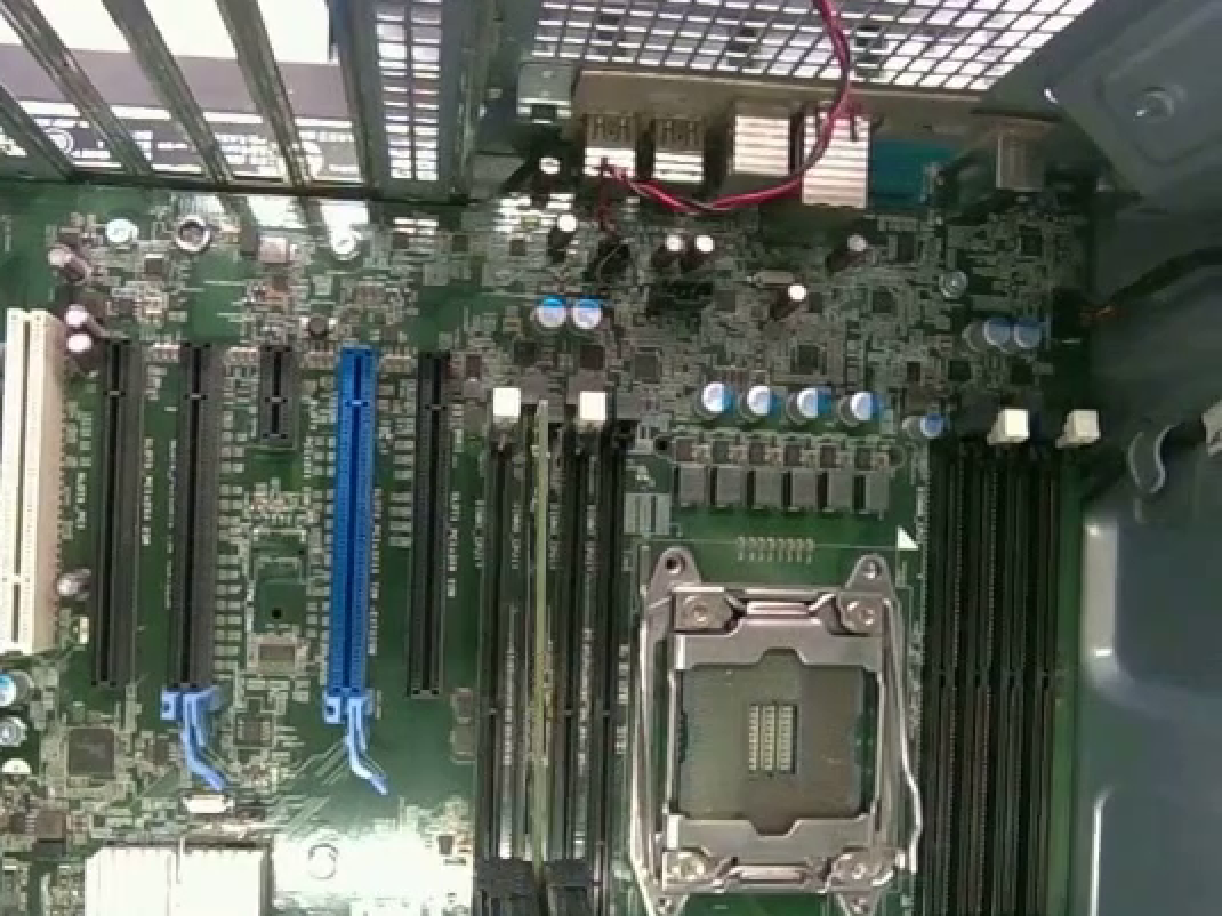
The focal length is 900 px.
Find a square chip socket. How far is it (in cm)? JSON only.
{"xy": [770, 745], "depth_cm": 24.9}
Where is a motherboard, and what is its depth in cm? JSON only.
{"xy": [384, 547], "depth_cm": 24.4}
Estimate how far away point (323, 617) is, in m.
0.242
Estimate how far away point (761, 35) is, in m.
0.197
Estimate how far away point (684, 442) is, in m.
0.248
